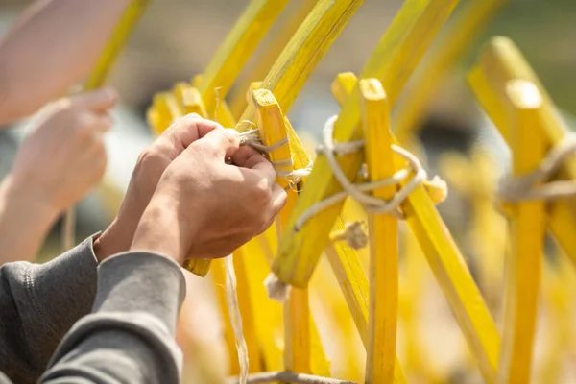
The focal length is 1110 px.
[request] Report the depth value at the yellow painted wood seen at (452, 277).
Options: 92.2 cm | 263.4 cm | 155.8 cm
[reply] 92.2 cm
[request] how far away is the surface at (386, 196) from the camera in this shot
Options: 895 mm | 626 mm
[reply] 895 mm
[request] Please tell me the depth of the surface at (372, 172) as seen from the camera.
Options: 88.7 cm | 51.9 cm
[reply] 88.7 cm
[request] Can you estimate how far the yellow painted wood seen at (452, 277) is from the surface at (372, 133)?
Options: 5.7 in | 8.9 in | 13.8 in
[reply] 5.7 in
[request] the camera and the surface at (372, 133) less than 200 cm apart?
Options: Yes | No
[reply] Yes
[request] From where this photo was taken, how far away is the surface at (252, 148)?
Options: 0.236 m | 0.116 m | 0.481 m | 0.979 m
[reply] 0.979 m
